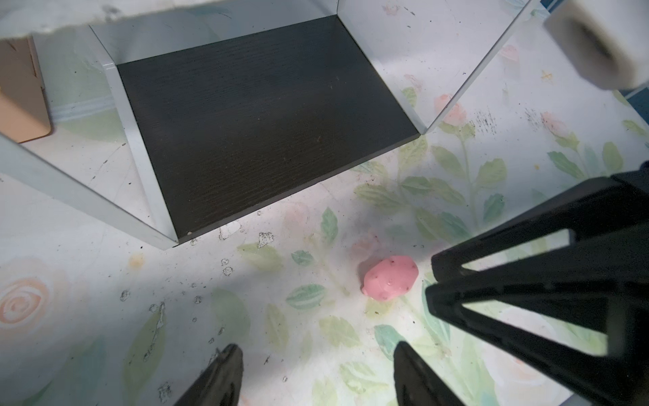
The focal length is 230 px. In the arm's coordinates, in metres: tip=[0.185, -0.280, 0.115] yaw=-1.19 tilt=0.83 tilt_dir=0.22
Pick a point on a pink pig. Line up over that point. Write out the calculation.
Pink pig: at (390, 278)
Spot straight below the gripper: (296, 325)
Error right in the image: about 0.075 m
Error up in the image: about 0.035 m
Image right, in the arm's axes = (cos(yaw), sin(yaw)) = (cos(-1.19), sin(-1.19)) = (0.372, -0.928)
Image up, in the arm's axes = (-sin(yaw), cos(yaw)) = (0.928, 0.372)
Move = error right * image right + error up * image up = 0.075 * (0.372, -0.928) + 0.035 * (0.928, 0.372) = (0.060, -0.057) m
Target = tip + move = (0.185, -0.280) + (0.060, -0.057) = (0.245, -0.337) m
Length of the move = sqrt(0.060^2 + (-0.057)^2) = 0.083 m
Lined up to begin with (within 0.02 m)? 0.083 >= 0.02, so no
